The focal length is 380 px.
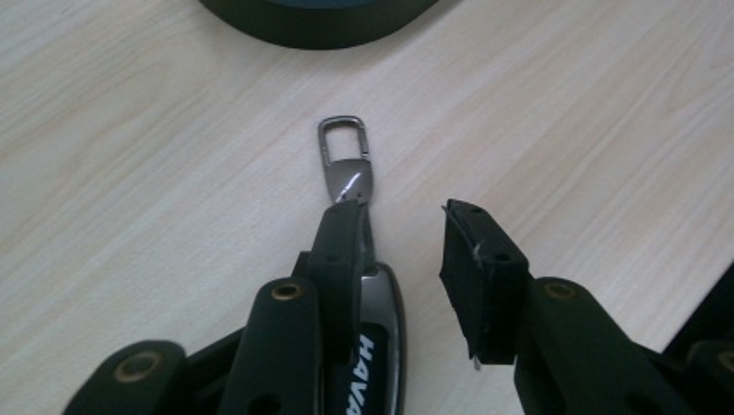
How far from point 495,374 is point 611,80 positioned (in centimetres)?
15.9

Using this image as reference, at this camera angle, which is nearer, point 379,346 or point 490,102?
point 379,346

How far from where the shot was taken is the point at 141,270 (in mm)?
155

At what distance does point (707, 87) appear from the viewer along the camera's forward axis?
7.83 inches

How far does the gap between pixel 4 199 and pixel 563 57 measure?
265mm

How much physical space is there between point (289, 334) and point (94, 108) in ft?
0.530

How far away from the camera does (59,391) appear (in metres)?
0.145

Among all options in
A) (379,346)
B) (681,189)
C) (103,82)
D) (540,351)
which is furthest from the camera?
(681,189)

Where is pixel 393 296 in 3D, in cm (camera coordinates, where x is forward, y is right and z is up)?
(14.5, 1.0, -3.4)

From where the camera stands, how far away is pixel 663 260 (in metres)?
0.179

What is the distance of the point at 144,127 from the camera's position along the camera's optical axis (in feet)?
0.539

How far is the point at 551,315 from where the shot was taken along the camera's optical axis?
0.065m

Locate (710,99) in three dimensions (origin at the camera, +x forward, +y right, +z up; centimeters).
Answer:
(19.8, 18.2, 5.8)

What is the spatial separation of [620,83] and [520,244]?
0.104 meters

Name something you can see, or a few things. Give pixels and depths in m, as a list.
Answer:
- key fob [381, 344]: 0.142 m

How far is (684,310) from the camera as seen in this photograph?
17.5cm

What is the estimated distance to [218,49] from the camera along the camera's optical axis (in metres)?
0.174

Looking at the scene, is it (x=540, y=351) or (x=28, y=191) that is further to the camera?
(x=28, y=191)
